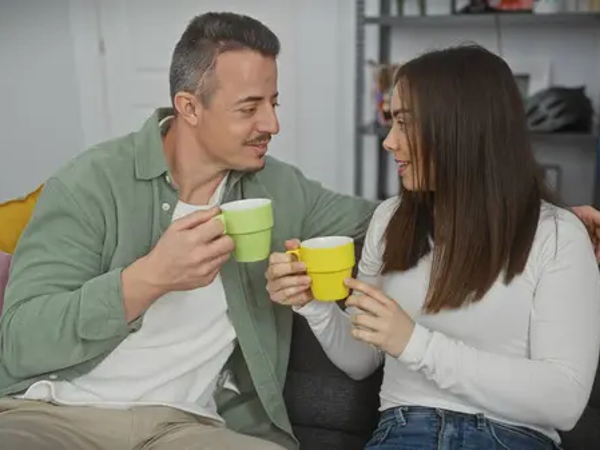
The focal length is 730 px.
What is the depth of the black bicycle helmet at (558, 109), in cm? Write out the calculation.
Opposite edges: (525, 110), (593, 109)
Actual span ≈ 30.0 cm
Apparent span = √((593 - 525)² + (110 - 109)²) = 68 px
Distance = focal length · actual span / apparent span = 730 · 30.0 / 68 = 322.1 cm
